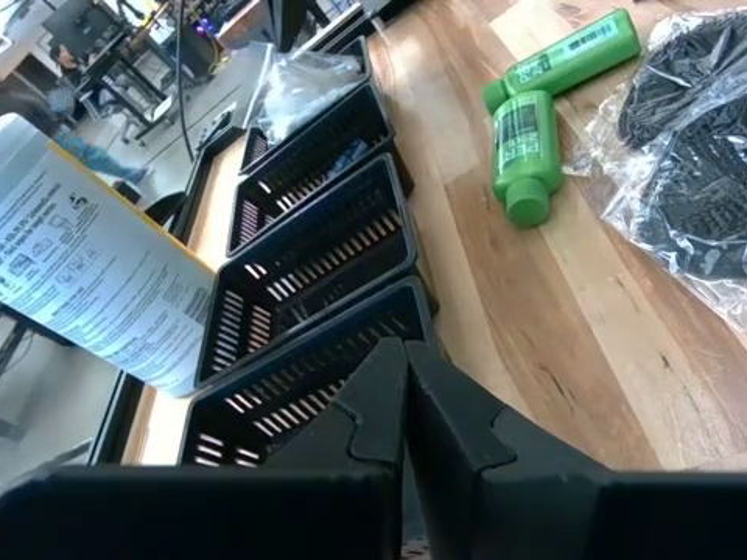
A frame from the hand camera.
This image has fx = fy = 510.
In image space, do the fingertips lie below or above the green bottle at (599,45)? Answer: below
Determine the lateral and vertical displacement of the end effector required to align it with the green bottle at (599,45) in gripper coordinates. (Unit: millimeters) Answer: 136 mm right; 88 mm up
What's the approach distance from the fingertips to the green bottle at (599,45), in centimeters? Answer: 24.2 cm
